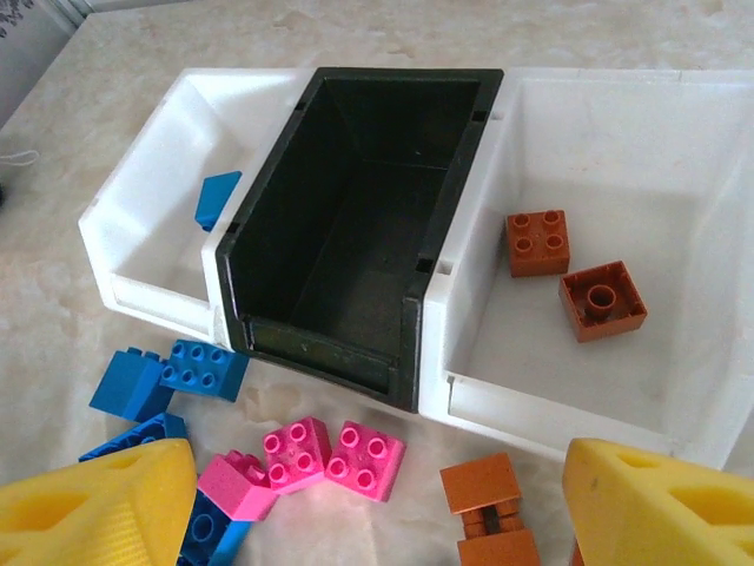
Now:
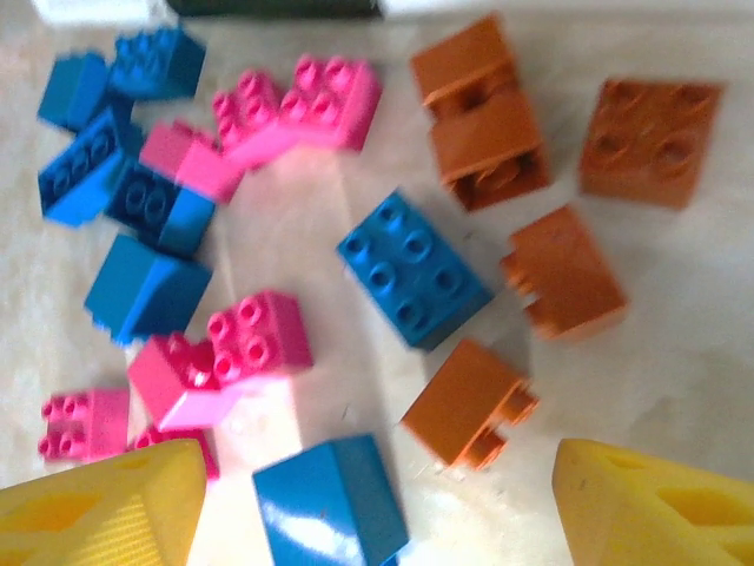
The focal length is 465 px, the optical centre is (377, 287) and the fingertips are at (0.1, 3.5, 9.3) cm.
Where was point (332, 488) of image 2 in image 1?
out of view
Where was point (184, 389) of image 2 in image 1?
out of view
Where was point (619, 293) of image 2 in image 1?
out of view
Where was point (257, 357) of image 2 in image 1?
out of view
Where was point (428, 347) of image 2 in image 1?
out of view
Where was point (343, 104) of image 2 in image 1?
[381, 476]
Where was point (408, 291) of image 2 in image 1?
out of view
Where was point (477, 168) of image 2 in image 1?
out of view
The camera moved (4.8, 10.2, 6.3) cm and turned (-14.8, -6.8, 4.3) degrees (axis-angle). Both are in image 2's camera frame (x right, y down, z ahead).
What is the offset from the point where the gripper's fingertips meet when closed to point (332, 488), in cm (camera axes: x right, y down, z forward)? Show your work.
In image 1: out of view, so can't triangulate
Depth ≈ 13.8 cm
Right of the camera = (x - centre x) * depth / focal length = (332 - 377) * 13.8 / 465 = -1.3 cm
Down from the camera = (y - centre y) * depth / focal length = (488 - 287) * 13.8 / 465 = 6.0 cm
From the fingertips = (right, down, depth) - fingertips = (-1.3, 6.0, 13.8) - (0.1, 3.5, 9.3) = (-1.4, 2.5, 4.5) cm
Is that point where the fingertips would close? no
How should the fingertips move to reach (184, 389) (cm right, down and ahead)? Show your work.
In image 1: out of view, so can't triangulate
Depth ≈ 17.0 cm
Right of the camera = (x - centre x) * depth / focal length = (184 - 377) * 17.0 / 465 = -7.1 cm
Down from the camera = (y - centre y) * depth / focal length = (389 - 287) * 17.0 / 465 = 3.7 cm
From the fingertips = (right, down, depth) - fingertips = (-7.1, 3.7, 17.0) - (0.1, 3.5, 9.3) = (-7.2, 0.2, 7.7) cm
Is that point where the fingertips would close? no
